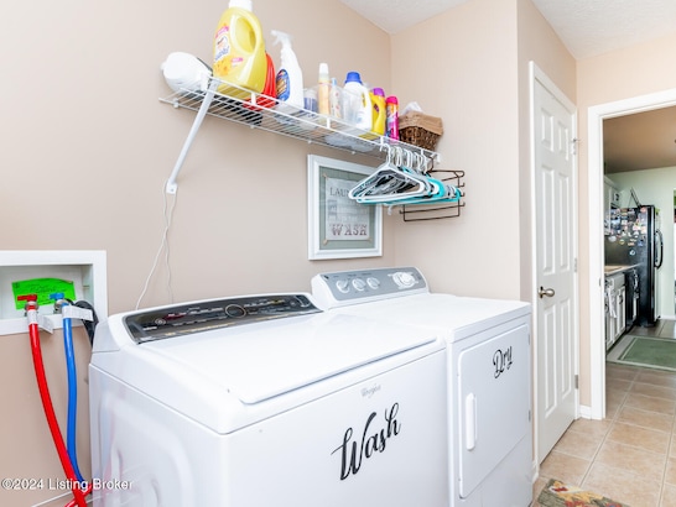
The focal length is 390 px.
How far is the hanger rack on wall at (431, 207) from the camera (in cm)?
206.1
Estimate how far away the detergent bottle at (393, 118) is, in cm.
173.4
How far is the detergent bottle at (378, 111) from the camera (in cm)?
164.6
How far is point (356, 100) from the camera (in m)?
1.573
